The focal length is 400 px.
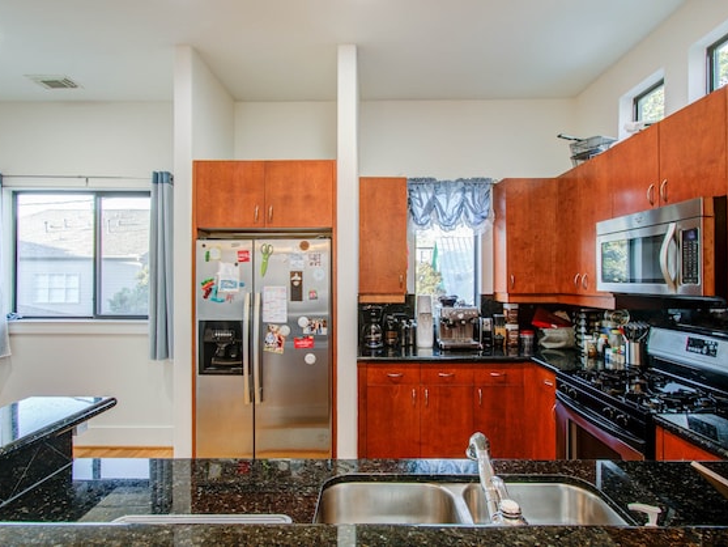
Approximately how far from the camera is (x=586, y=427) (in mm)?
2088

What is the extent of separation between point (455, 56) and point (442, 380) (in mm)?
2277

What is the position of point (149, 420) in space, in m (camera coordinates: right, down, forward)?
(-1.92, 1.32, 3.55)

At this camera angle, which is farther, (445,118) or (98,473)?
(445,118)

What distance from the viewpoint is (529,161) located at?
3548mm

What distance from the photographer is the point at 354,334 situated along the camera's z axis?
2749mm

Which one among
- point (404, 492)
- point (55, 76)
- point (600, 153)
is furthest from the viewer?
point (55, 76)

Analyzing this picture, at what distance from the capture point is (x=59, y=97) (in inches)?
137

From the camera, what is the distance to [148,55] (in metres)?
2.84

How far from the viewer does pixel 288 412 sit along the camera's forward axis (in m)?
2.69

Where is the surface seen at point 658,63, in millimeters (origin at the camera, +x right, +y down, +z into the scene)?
(1848, -1319, 2562)

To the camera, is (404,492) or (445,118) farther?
(445,118)

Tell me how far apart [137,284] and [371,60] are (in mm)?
2778

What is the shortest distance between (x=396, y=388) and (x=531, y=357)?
0.95m

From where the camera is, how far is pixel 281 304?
8.82 feet

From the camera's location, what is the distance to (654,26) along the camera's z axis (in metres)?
2.54

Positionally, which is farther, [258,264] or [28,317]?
[28,317]

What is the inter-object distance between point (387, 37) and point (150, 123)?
2286 millimetres

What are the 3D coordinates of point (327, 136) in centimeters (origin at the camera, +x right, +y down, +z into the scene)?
(-33, -121, 356)

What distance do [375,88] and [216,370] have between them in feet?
8.30

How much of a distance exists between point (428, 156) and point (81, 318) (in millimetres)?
3453

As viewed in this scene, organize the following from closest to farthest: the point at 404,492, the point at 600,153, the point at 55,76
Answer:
1. the point at 404,492
2. the point at 600,153
3. the point at 55,76

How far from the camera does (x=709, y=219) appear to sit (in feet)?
5.31
